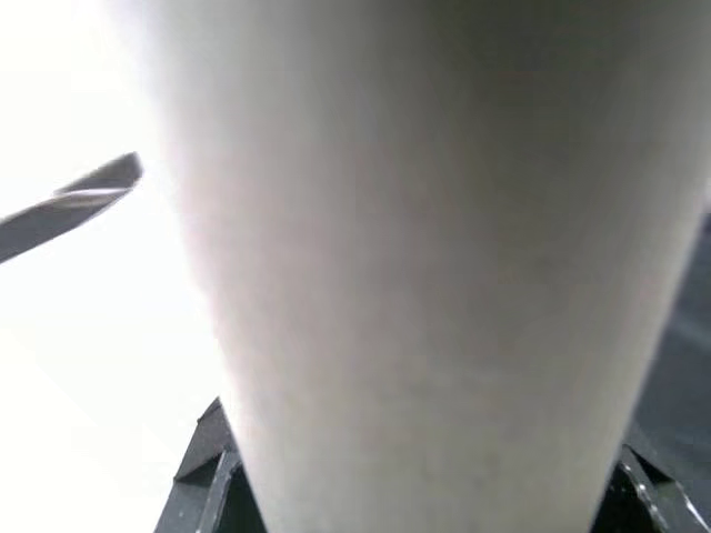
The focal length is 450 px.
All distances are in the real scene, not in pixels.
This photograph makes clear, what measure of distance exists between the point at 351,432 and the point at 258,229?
27 mm

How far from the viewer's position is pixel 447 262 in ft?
0.15

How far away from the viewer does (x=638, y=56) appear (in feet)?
0.13

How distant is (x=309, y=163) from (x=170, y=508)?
5.0 cm

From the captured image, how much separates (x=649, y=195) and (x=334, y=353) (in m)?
0.04

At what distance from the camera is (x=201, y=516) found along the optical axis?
5.9 centimetres

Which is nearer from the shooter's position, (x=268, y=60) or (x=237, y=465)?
(x=268, y=60)

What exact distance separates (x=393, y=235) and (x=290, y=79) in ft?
0.06

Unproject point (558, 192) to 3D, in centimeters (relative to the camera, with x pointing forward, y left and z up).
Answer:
(4.2, -1.9, 0.7)

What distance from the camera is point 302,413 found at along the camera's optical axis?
56 millimetres

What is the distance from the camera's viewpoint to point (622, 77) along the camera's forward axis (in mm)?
40

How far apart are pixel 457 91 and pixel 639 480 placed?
0.188ft

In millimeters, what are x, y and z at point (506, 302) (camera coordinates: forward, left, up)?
(46, -15, -4)

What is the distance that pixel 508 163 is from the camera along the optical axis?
0.04 metres

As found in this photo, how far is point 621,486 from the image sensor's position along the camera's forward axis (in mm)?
62

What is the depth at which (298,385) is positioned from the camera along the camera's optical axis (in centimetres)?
5.4

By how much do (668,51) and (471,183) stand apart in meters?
0.02

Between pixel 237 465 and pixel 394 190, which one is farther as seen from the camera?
pixel 237 465

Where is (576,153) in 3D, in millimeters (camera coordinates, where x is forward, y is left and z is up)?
(41, -20, 10)

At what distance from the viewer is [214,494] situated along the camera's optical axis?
6.1 cm
